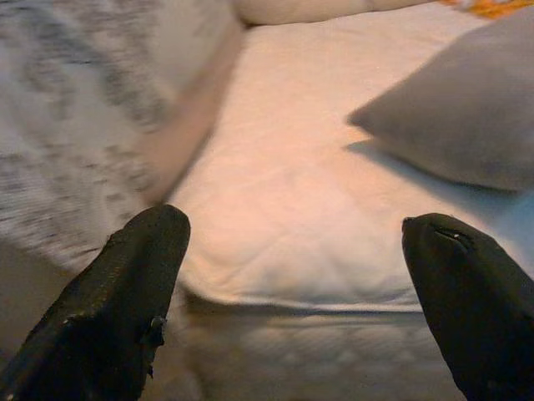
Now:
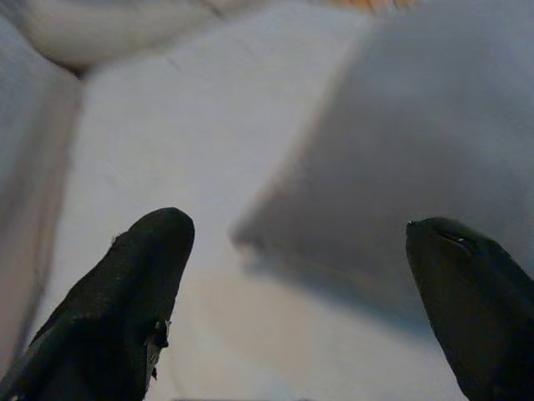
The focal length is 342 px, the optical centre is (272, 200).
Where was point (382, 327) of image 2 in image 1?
[419, 184]
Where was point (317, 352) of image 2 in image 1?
[374, 184]
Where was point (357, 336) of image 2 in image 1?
[402, 184]
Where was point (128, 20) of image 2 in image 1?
out of view
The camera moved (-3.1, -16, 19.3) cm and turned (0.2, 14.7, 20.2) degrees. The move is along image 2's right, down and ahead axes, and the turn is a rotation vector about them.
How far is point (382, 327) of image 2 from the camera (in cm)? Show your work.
Match in image 1: (419, 184)
Lens distortion: small
Without the rotation = (419, 184) rotated by (-0.2, -14.7, -20.2) degrees = (312, 155)
Disparity in y = 155 − 327 = -172 px
Pixels from centre = 155 − 200 = -45 px
Depth = (focal length × move down − pixels from centre × move ahead) / disparity = (342 × (-16) − (-45) × 19.3) / (-172) = (-5472 − (-868.5)) / (-172) = -4603.5 / (-172) = 26.8 cm
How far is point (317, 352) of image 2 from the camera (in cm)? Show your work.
Match in image 1: (374, 184)
Lens distortion: small
Without the rotation = (374, 184) rotated by (-0.2, -14.7, -20.2) degrees = (274, 168)
Disparity in y = 168 − 352 = -184 px
Pixels from centre = 168 − 200 = -32 px
Depth = (focal length × move down − pixels from centre × move ahead) / disparity = (342 × (-16) − (-32) × 19.3) / (-184) = (-5472 − (-617.6)) / (-184) = -4854.4 / (-184) = 26.4 cm
